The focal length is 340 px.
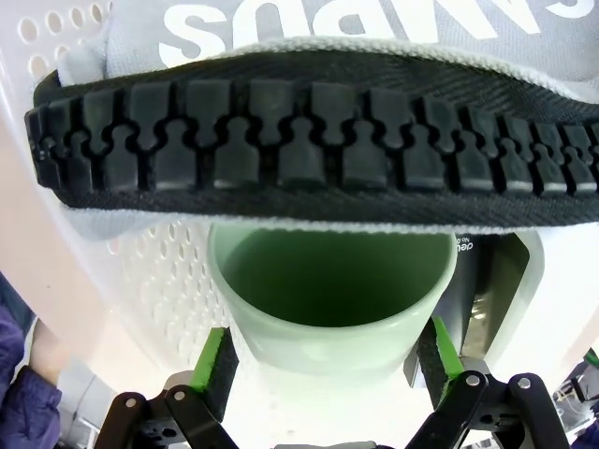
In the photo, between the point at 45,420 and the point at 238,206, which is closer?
the point at 238,206

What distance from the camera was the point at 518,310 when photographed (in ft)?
0.425

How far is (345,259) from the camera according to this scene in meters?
0.132

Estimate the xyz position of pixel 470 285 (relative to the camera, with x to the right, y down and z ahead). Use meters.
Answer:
(0.082, 0.027, 0.148)

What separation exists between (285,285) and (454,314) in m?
0.088

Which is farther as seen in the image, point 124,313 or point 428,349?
point 124,313

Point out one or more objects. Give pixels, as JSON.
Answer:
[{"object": "cup", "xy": [332, 323]}]

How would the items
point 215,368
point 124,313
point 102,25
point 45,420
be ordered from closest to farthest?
point 102,25
point 215,368
point 124,313
point 45,420

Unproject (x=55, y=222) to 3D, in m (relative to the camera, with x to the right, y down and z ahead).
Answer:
(-0.149, -0.005, 0.170)

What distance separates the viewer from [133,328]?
0.760 feet

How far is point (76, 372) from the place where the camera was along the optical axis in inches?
58.74

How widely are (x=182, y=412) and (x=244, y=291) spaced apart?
0.051 metres

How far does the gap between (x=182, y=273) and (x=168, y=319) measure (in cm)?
5.2

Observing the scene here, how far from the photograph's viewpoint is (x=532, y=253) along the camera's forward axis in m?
0.112

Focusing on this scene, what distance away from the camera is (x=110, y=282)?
201mm

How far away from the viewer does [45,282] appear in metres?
0.201

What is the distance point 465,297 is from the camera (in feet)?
0.495

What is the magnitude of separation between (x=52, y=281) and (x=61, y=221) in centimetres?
6.3
